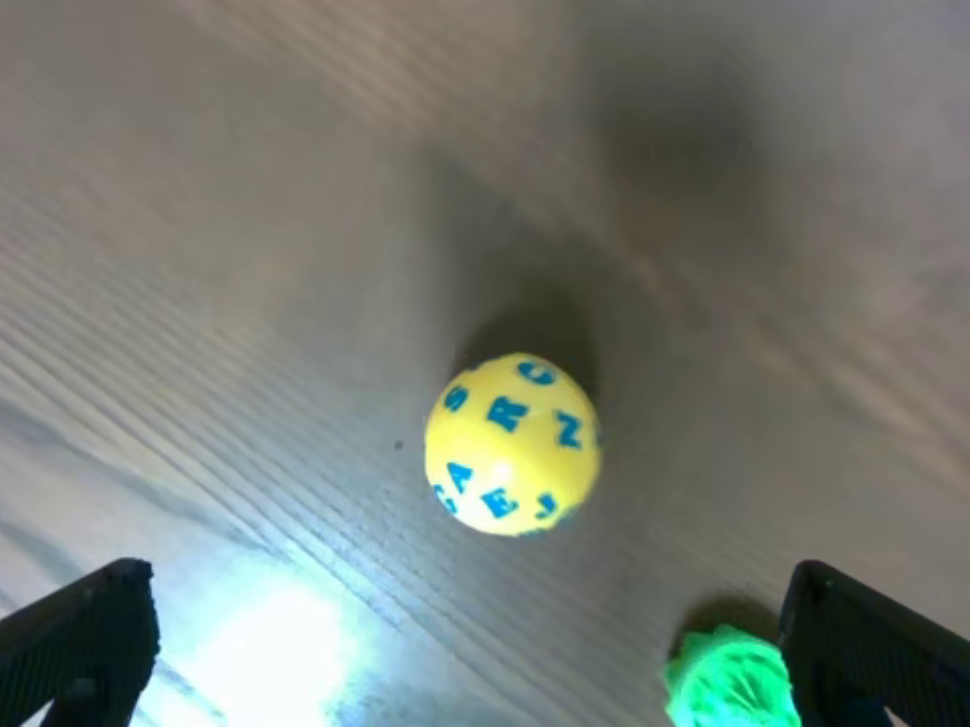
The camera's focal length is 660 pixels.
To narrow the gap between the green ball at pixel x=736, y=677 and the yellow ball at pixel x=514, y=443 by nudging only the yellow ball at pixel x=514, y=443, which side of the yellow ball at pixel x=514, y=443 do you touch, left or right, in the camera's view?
left
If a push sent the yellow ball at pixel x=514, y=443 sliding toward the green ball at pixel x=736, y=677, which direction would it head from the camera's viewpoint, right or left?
right
